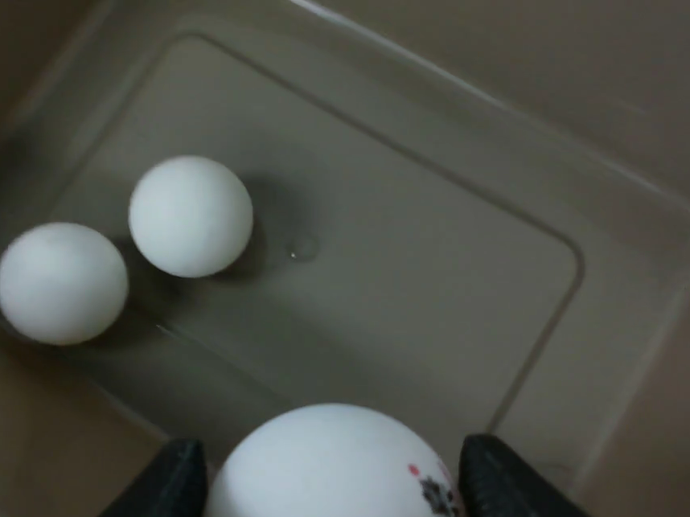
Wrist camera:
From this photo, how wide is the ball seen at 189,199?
3.9 cm.
